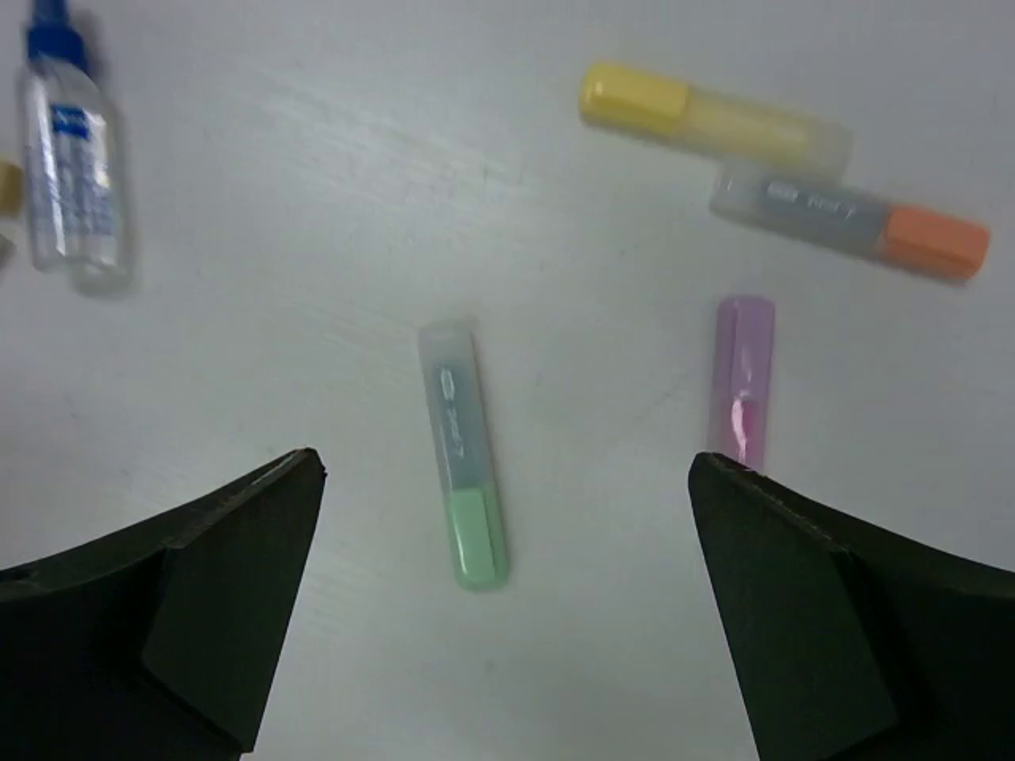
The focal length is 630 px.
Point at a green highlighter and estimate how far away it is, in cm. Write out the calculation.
Pixel: (463, 478)
Edges: (442, 322), (486, 588)
Span in pixels = sqrt((486 - 442)^2 + (588 - 322)^2) = 270 px
True span ≈ 11.8 cm
Depth = focal length * true span / span in pixels = 630 * 11.8 / 270 = 27.5 cm
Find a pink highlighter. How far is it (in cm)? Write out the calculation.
Pixel: (744, 382)
Edges: (713, 380), (770, 384)
Span in pixels = sqrt((770 - 713)^2 + (384 - 380)^2) = 57 px
True span ≈ 2.3 cm
Depth = focal length * true span / span in pixels = 630 * 2.3 / 57 = 25.4 cm
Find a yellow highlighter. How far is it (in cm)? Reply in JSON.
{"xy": [706, 119], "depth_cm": 26.5}
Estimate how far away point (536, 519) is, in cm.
28.1
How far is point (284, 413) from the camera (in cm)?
28.7
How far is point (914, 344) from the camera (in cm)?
27.4
